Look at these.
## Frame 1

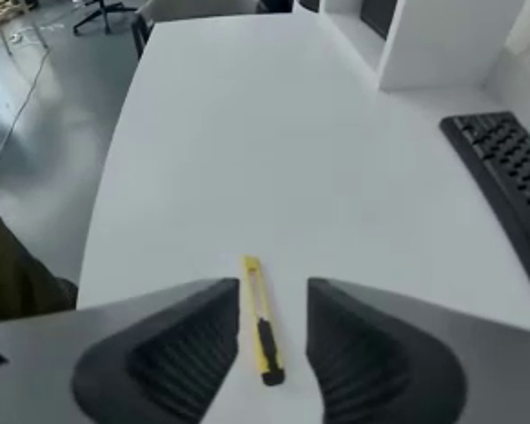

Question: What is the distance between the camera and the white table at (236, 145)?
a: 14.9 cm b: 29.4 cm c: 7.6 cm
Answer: b

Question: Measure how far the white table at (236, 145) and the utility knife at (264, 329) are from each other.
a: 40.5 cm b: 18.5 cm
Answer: b

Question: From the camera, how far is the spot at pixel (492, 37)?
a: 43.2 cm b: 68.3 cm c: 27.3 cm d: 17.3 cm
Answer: c

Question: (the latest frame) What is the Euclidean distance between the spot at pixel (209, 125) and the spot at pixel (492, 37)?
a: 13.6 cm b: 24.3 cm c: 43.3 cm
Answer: c

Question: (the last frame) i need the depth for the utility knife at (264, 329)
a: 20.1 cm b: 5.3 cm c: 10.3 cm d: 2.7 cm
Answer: a

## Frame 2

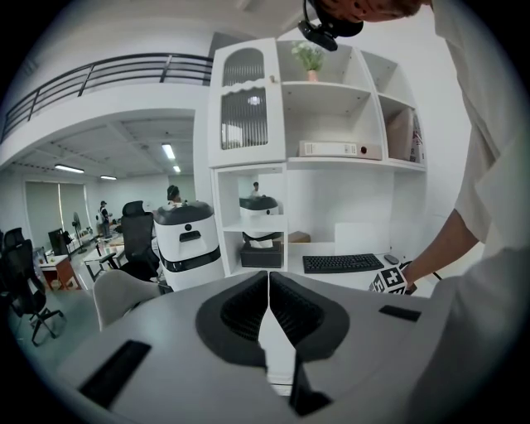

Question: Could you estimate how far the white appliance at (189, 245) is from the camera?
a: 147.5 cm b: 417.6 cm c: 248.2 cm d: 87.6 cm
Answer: d

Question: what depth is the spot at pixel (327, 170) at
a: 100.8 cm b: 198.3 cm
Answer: a

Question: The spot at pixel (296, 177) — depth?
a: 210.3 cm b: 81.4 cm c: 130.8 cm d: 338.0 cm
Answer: c

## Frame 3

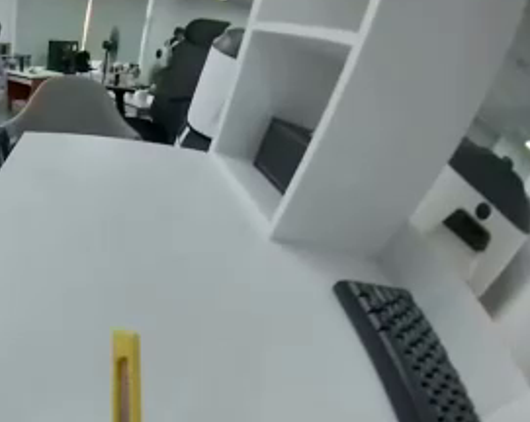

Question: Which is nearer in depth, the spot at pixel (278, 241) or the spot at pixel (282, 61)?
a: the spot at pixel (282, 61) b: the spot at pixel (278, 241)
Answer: b

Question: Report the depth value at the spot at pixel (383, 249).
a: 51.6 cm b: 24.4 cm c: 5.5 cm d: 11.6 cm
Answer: a

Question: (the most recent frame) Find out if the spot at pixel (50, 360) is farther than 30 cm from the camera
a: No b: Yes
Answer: a

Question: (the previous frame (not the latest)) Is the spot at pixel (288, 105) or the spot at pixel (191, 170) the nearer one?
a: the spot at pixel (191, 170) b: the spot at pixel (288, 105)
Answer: b

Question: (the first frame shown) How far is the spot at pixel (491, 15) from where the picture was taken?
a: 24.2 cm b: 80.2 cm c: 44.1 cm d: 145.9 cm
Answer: a

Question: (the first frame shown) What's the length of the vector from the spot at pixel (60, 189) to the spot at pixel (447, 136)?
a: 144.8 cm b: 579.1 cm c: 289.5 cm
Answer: a

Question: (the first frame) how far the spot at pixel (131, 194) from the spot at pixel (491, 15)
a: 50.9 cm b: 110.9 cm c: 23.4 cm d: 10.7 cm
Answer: a

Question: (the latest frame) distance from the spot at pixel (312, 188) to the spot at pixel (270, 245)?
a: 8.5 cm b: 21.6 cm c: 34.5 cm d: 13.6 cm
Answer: a

